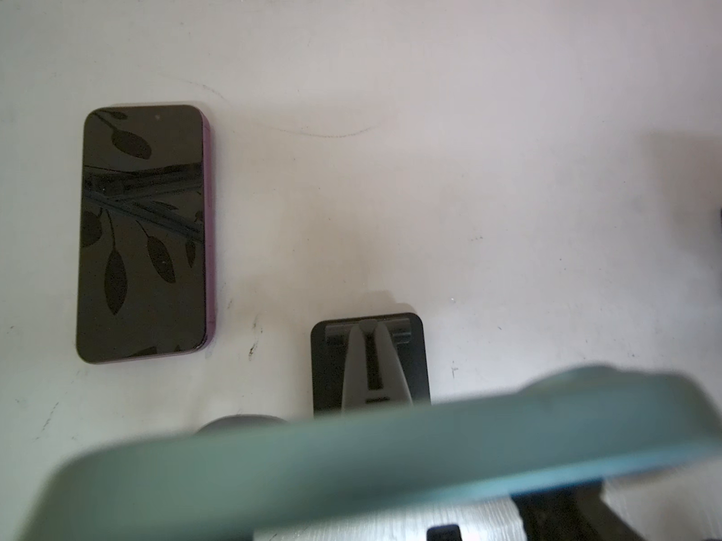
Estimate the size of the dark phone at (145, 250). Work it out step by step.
True size ≈ 14.6 cm
Endpoints: (145, 106), (145, 355)
Apparent size = 355 - 106 = 249 px
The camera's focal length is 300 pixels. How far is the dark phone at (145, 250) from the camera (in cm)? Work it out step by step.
Distance from the camera = focal length · true size / apparent size = 300 · 14.6 / 249 = 17.6 cm
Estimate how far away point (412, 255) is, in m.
0.205
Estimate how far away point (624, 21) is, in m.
0.261
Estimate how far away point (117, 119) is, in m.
0.191
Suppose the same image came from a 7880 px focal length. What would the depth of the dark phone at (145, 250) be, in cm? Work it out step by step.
Distance from the camera = focal length · true size / apparent size = 7880 · 14.6 / 249 = 462.0 cm
